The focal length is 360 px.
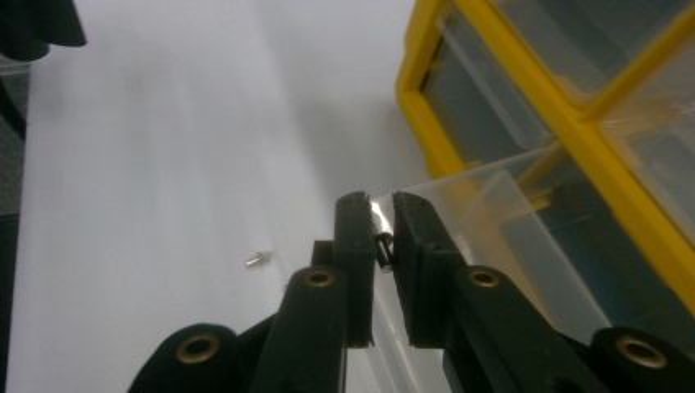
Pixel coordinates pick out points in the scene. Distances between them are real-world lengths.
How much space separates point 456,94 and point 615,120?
11.5cm

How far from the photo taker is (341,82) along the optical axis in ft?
1.070

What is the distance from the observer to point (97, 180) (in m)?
0.246

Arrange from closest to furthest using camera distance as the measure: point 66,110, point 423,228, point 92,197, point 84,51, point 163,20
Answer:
1. point 423,228
2. point 92,197
3. point 66,110
4. point 84,51
5. point 163,20

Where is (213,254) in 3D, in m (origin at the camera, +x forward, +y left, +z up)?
(0.233, 0.087, -0.038)

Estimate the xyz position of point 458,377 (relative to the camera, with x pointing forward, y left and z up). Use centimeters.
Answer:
(7.0, -2.2, -3.6)

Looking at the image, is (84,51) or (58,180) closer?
(58,180)

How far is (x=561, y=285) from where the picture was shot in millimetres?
157

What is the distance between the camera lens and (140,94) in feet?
0.942

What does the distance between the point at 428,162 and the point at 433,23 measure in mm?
100

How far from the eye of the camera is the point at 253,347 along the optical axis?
0.209 ft

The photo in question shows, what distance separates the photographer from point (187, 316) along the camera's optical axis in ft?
0.697

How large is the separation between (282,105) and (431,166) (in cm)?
13.4

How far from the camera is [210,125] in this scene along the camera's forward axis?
0.282 m

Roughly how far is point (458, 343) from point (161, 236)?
8.55 inches

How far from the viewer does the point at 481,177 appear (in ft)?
0.558

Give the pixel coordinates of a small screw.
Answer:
(381,244)

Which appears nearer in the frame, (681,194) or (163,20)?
(681,194)
